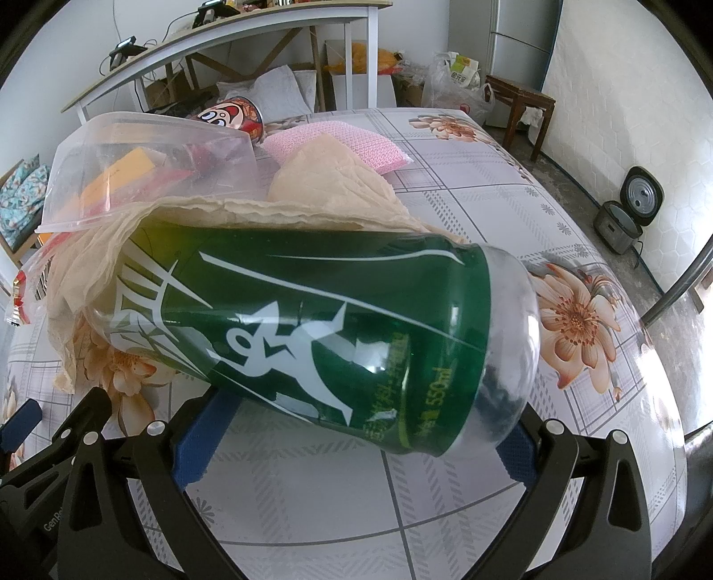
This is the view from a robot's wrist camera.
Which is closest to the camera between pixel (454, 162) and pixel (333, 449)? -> Pixel (333, 449)
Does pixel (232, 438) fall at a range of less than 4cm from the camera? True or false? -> False
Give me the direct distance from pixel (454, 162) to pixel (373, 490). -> Approximately 26.8cm
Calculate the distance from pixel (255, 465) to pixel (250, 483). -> Approximately 0.9cm
